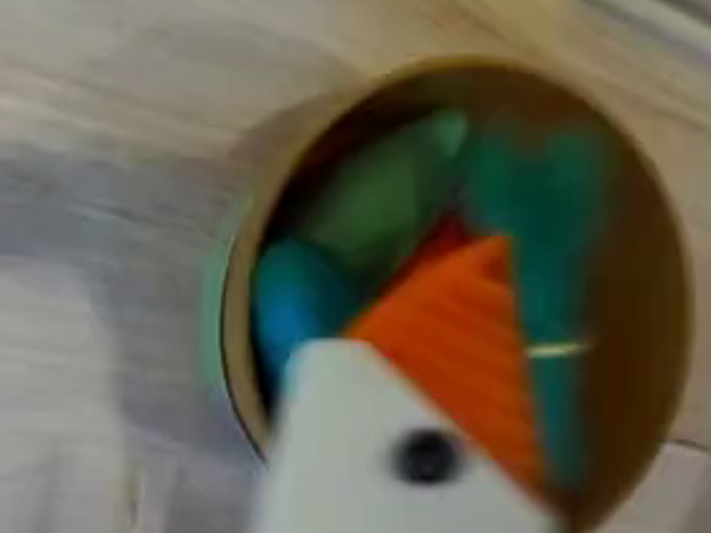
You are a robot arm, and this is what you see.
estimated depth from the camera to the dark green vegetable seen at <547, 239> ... 0.300 m
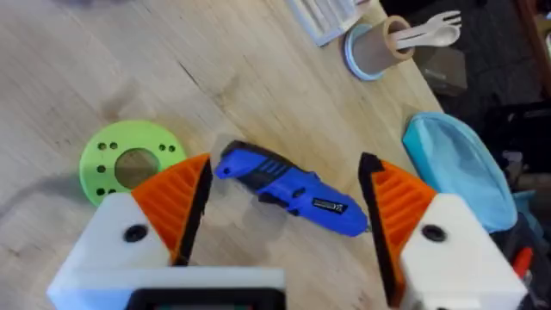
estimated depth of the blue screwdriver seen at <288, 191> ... 0.336 m
